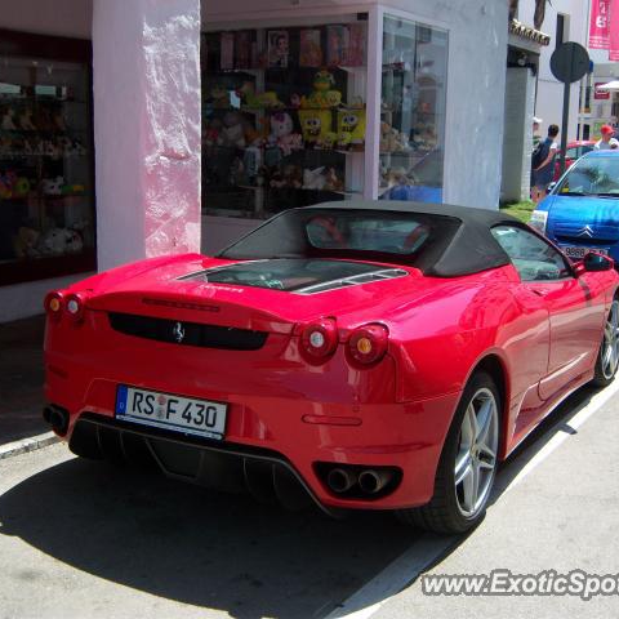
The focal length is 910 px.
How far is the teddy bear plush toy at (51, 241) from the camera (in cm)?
892.2
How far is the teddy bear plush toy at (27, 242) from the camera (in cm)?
863.3
